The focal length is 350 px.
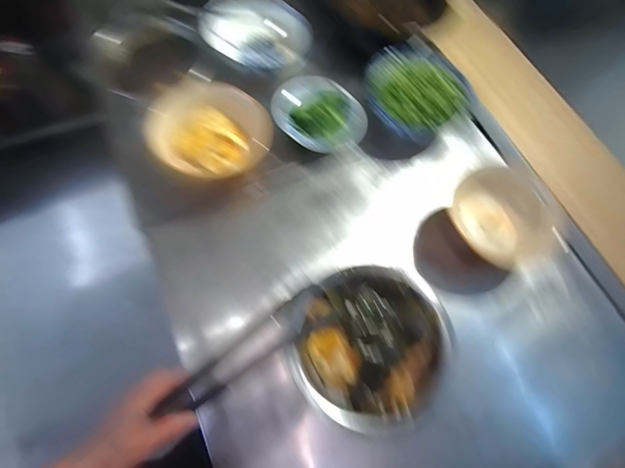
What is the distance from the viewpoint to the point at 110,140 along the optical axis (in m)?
1.48

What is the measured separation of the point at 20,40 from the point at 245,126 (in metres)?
1.12

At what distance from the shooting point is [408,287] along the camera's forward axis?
1.968ft

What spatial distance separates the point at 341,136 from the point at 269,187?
17.7cm

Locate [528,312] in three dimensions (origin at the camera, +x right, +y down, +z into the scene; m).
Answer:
(0.396, 0.143, 0.645)

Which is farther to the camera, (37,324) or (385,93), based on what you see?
(37,324)

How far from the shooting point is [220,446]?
2.094 feet

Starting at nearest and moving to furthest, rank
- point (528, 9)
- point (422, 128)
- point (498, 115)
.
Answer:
point (422, 128), point (498, 115), point (528, 9)

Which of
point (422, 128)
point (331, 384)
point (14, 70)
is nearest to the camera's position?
point (331, 384)

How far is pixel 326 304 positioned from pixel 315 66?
600 millimetres

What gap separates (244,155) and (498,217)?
0.50 metres

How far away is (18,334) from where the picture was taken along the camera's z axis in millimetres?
1319

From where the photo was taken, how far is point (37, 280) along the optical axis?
1.39 meters

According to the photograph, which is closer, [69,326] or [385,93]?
[385,93]

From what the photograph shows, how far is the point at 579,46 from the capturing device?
176.9cm

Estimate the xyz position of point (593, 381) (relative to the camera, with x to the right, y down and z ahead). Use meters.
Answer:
(0.465, 0.244, 0.583)

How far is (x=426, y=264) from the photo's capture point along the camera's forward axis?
700mm

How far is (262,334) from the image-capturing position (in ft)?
1.60

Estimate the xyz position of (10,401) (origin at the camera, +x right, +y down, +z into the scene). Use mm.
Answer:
(-1084, 601, 1264)

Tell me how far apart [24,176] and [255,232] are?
4.183 ft

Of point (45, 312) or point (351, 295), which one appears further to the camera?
point (45, 312)

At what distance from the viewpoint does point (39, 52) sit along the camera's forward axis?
129.4 centimetres

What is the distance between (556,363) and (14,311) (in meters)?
1.73
